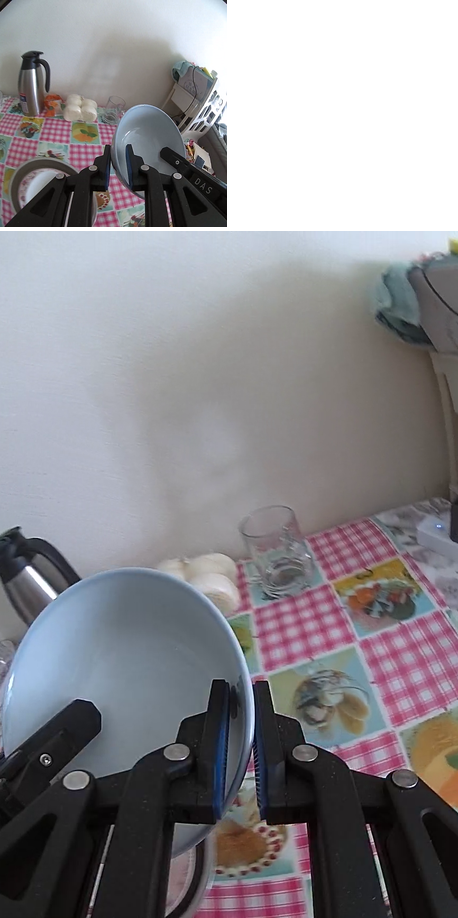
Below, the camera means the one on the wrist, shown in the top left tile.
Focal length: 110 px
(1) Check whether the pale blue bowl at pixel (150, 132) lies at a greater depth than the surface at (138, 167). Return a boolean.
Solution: true
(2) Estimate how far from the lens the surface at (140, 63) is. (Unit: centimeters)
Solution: 52.5 cm
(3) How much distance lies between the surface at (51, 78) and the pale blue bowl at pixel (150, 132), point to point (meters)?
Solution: 0.538 m
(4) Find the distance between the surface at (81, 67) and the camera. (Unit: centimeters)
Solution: 48.1 cm
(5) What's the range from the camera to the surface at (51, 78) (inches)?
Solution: 18.5 in
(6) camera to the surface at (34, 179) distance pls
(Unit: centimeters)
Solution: 18.0 cm
